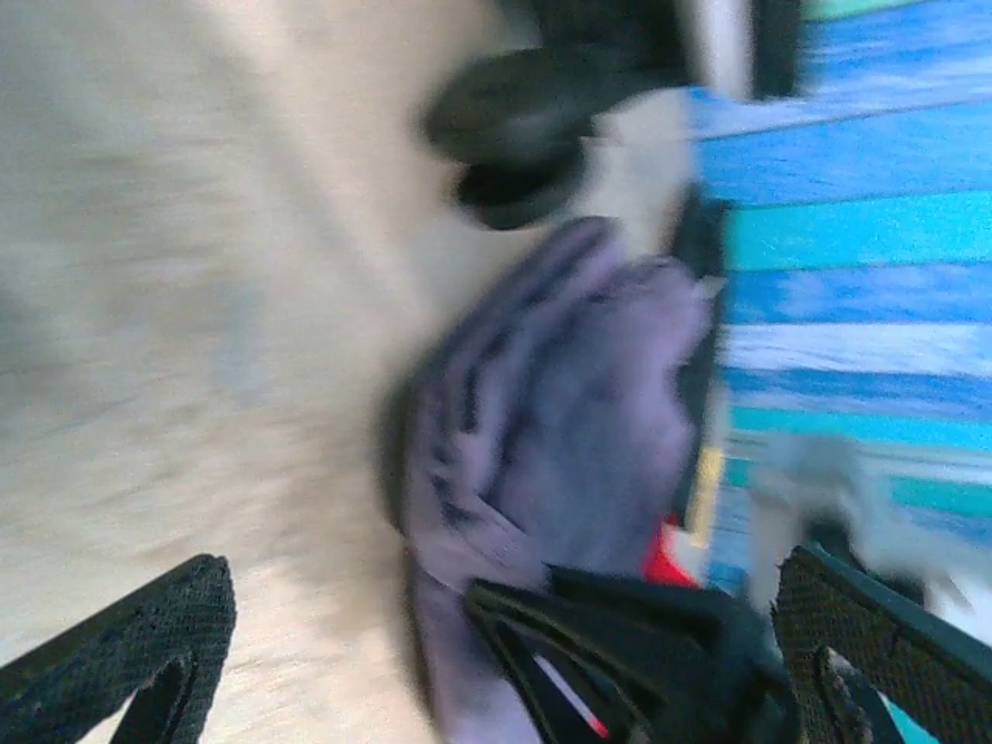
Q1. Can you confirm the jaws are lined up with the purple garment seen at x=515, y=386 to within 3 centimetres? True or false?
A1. False

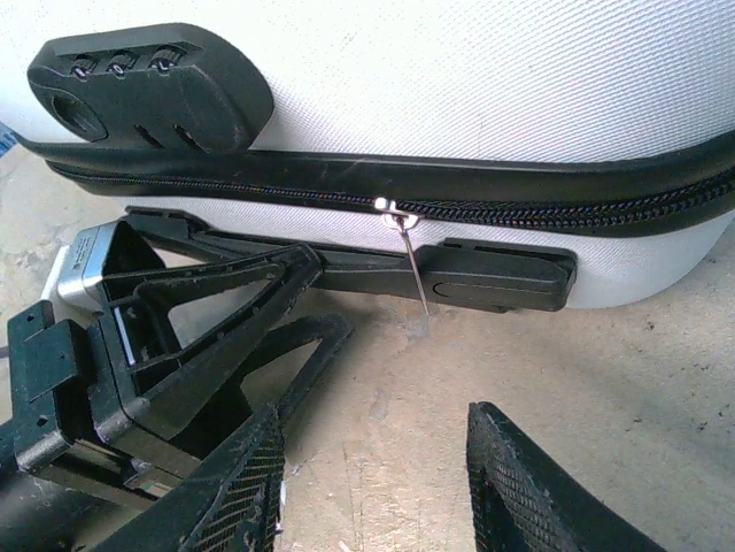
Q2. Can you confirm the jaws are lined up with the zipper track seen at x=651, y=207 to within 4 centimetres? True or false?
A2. False

